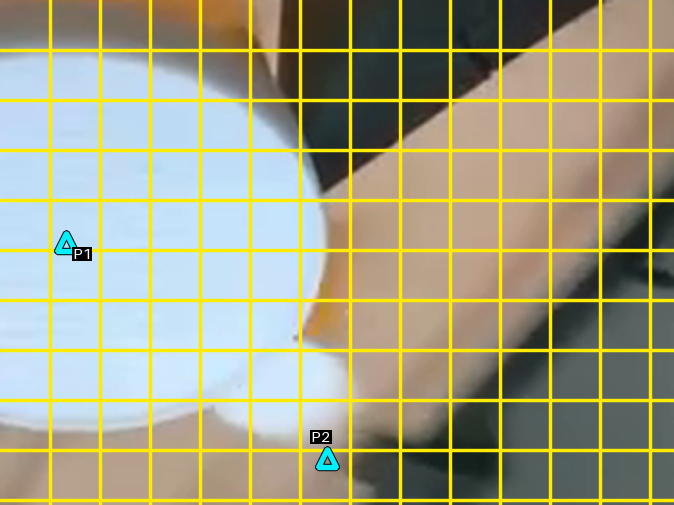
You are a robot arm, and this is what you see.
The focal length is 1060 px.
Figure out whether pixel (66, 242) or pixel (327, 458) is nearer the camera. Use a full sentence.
Between pixel (66, 242) and pixel (327, 458), the nearer to the camera turns out to be pixel (66, 242).
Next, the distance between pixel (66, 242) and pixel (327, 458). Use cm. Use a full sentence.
Measured point to point, pixel (66, 242) and pixel (327, 458) are 36.6 cm apart.
